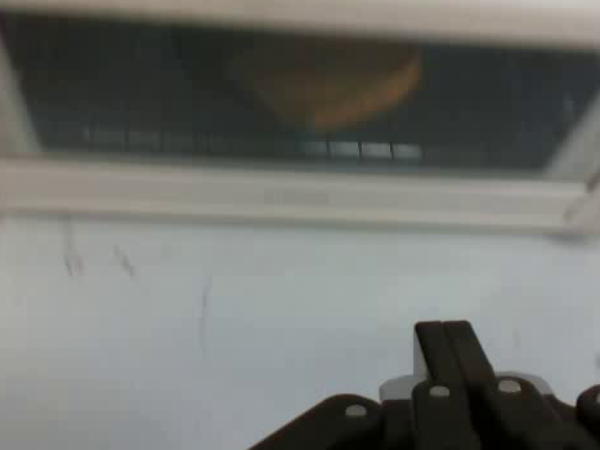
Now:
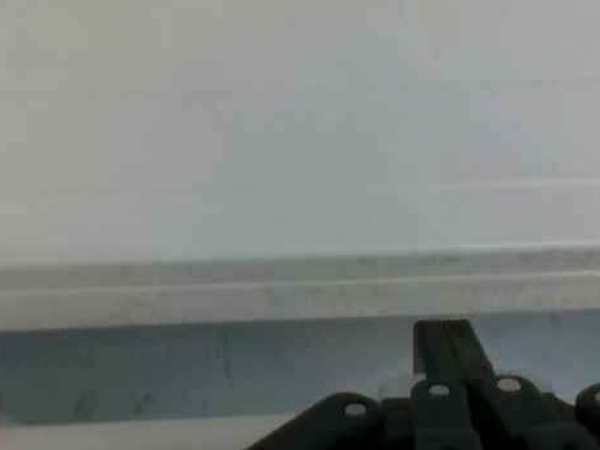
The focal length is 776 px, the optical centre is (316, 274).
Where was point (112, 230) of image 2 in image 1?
out of view
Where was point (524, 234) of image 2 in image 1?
out of view
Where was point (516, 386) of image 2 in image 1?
on the gripper
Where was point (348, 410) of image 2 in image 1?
on the gripper
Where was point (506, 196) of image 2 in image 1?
out of view
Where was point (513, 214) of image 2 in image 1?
out of view
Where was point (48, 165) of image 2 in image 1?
out of view
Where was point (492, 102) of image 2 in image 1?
out of view
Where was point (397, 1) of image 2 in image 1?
out of view
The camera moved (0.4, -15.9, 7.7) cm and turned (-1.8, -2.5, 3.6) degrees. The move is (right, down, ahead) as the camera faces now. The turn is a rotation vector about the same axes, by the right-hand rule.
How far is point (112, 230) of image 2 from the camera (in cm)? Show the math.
Match in image 1: out of view, so can't triangulate
Depth by eye ≈ 22.2 cm
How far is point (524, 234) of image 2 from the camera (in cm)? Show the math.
Match in image 1: out of view, so can't triangulate
Depth by eye ≈ 22.8 cm
